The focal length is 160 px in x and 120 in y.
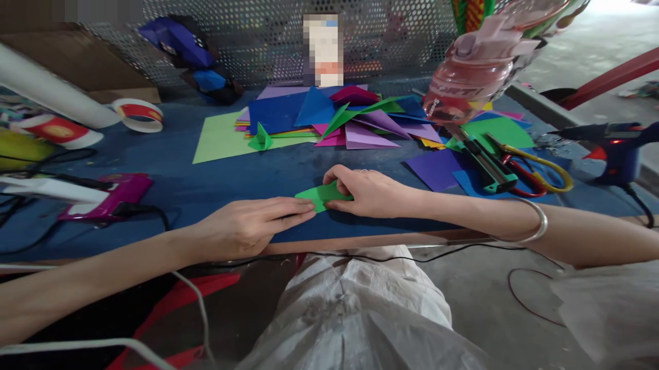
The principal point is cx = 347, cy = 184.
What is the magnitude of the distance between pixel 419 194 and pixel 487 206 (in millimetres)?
62

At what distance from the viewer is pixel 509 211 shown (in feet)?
0.498

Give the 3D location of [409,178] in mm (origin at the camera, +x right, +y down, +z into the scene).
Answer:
(101, -14, 263)

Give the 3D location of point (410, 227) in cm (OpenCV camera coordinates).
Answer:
(8.4, 7.7, 21.8)

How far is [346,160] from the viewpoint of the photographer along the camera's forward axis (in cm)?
29.5

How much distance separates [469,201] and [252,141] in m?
0.381

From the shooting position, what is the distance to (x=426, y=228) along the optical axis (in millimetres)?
215

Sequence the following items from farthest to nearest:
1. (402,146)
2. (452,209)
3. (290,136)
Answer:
(290,136), (402,146), (452,209)

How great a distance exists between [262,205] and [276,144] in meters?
0.207

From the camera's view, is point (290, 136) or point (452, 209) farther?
point (290, 136)

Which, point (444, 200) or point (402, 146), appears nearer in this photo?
point (444, 200)

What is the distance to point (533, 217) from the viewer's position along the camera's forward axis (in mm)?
150

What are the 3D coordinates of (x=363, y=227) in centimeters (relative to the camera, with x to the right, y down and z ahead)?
(2.1, 7.7, 21.9)

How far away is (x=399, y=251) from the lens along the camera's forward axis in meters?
0.425

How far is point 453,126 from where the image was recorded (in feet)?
0.985

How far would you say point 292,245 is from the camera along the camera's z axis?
0.211m

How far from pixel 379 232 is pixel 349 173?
11.3cm

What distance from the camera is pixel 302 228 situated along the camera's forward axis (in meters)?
0.217

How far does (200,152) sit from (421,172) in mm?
429

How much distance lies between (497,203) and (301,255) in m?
0.597

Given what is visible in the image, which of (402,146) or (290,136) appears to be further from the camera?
(290,136)

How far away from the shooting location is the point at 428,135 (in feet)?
1.001

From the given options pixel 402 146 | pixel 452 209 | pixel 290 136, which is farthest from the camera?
pixel 290 136
